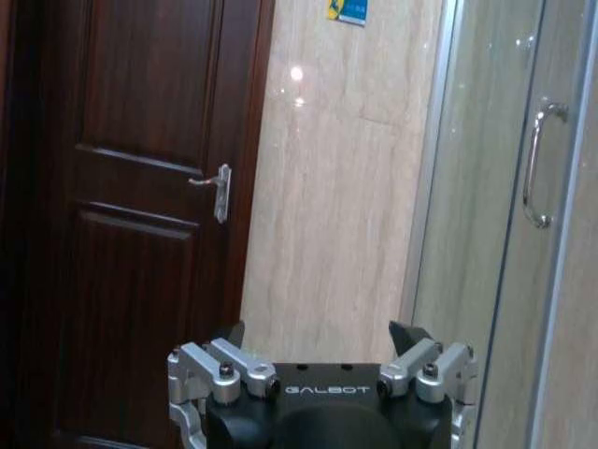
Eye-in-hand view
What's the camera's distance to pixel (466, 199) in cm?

78.0 centimetres

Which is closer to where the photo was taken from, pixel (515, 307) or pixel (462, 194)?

pixel (515, 307)

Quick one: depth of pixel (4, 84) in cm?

87.0 centimetres

